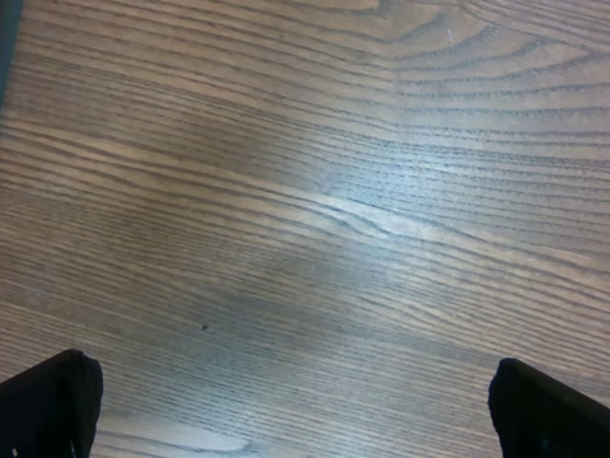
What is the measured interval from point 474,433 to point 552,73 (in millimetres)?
229

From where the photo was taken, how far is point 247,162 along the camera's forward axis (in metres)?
0.25

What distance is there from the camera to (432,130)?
252 millimetres

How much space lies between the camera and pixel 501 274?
260 mm

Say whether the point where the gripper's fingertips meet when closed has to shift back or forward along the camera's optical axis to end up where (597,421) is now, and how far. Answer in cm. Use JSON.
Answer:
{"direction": "back", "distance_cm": 2.9}

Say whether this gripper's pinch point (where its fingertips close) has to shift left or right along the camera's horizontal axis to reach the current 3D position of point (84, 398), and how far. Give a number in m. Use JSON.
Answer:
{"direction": "left", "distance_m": 0.047}

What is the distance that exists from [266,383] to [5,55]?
0.26 metres

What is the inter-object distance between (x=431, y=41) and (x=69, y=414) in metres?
0.26

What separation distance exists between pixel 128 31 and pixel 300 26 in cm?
10.3

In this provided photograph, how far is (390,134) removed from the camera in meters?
0.25

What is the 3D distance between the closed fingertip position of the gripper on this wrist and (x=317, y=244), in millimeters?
162

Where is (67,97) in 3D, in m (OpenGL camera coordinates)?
(-0.144, 0.080, -0.244)

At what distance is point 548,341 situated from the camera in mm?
263

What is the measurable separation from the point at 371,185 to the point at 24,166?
21.3cm

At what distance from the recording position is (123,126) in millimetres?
246

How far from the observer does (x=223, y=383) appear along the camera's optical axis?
10.19 inches

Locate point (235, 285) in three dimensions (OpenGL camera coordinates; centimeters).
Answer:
(-4.3, -3.5, -25.5)

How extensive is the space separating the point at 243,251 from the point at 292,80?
107mm

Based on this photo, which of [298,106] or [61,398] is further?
[298,106]

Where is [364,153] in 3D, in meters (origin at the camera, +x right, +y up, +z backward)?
(0.036, 0.046, -0.252)

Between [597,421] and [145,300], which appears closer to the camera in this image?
[597,421]

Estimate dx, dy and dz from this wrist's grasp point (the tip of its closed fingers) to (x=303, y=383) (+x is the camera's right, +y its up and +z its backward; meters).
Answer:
(0.003, -0.064, -0.165)

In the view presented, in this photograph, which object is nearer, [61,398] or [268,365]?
[61,398]

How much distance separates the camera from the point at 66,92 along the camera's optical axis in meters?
0.24

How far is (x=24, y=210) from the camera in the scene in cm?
24.8
